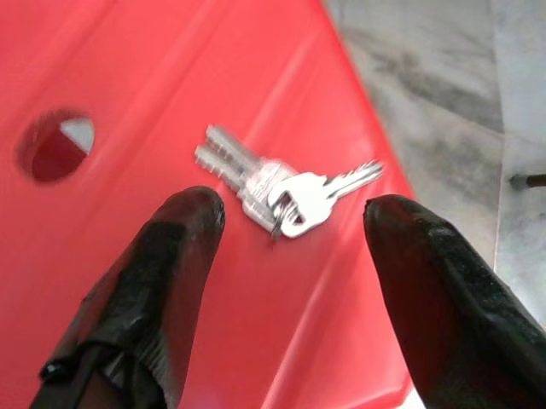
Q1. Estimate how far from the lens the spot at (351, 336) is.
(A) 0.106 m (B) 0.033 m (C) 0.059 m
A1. (A)

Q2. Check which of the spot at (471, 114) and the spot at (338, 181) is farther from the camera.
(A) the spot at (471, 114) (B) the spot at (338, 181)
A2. (A)

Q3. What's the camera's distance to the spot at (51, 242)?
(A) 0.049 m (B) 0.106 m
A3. (B)

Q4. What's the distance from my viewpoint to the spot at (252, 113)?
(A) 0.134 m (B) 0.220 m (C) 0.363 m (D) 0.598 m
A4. (A)

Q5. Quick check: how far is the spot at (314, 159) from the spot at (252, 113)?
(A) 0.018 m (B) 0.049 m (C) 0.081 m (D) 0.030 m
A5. (D)

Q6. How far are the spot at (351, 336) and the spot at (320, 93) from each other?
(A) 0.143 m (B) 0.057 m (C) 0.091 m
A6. (C)

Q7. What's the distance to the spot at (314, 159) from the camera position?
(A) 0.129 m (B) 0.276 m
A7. (A)

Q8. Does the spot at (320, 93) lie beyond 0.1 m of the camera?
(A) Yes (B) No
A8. (A)

